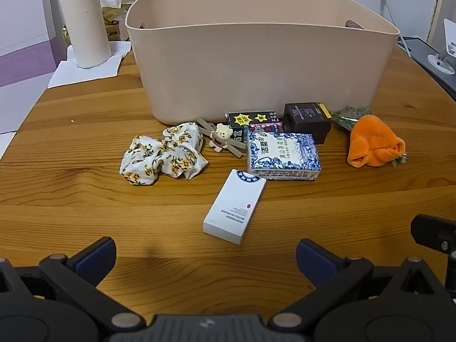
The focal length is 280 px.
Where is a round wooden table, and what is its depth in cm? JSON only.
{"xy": [59, 199], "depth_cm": 24.2}
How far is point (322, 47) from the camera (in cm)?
21.9
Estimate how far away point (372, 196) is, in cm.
22.8
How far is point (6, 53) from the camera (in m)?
0.569
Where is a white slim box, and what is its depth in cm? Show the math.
Pixel: (235, 206)
Endpoints: (216, 198), (252, 213)
Span in pixels = sqrt((252 - 216)^2 + (213 - 198)^2) = 39 px
Actual span ≈ 3.1 cm
Depth = focal length * actual span / span in pixels = 280 * 3.1 / 39 = 22.3 cm
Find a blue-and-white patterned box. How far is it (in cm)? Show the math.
Pixel: (283, 156)
Endpoints: (246, 149), (320, 162)
Span in pixels = sqrt((320 - 246)^2 + (162 - 149)^2) = 75 px
Actual span ≈ 6.8 cm
Depth = focal length * actual span / span in pixels = 280 * 6.8 / 75 = 25.4 cm
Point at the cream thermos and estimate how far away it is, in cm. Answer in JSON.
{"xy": [86, 28], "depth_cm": 36.9}
